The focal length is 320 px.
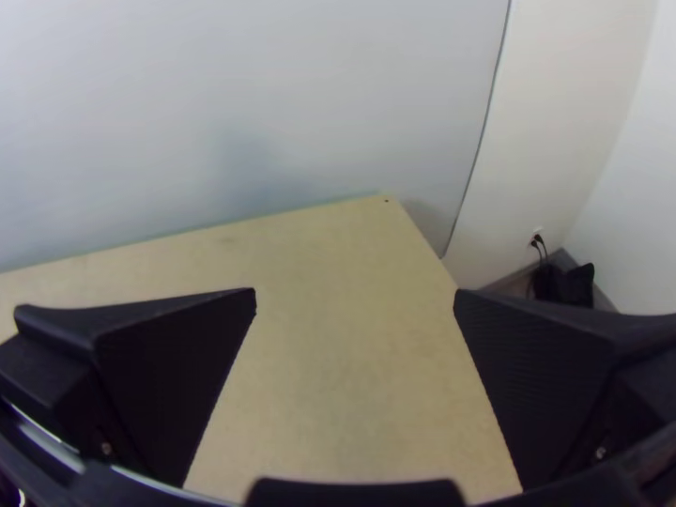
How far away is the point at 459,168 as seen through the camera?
2.431 feet

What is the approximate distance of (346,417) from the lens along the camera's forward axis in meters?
0.34

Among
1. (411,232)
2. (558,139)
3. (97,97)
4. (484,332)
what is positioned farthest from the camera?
(558,139)

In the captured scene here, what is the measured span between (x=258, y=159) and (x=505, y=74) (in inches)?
22.35

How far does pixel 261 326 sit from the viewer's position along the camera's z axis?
0.41 metres

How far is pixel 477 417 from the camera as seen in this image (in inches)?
12.79

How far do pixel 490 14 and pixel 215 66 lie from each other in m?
0.53

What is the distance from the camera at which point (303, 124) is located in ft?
1.70

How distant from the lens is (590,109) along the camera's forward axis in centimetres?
76.0

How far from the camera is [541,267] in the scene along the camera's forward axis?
1.43 m

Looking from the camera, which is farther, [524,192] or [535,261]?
[535,261]

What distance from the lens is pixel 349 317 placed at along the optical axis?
0.42 metres

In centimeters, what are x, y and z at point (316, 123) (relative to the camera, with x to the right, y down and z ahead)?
(-3.8, -22.3, 52.5)

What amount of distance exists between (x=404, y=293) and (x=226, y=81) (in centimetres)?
41.1

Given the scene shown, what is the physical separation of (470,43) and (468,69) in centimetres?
5.9

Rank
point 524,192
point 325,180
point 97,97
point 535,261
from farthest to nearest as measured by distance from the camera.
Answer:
point 535,261, point 524,192, point 325,180, point 97,97

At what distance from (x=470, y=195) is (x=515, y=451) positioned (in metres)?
0.86

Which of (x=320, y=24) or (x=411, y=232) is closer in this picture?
(x=320, y=24)

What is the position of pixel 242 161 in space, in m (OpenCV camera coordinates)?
(-0.167, -0.155, 0.526)

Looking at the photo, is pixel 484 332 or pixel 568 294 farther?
pixel 568 294

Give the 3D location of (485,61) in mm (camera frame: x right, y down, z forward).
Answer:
(308, -396, 534)

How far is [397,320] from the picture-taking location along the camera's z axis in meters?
0.42

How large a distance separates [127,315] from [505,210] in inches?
43.38
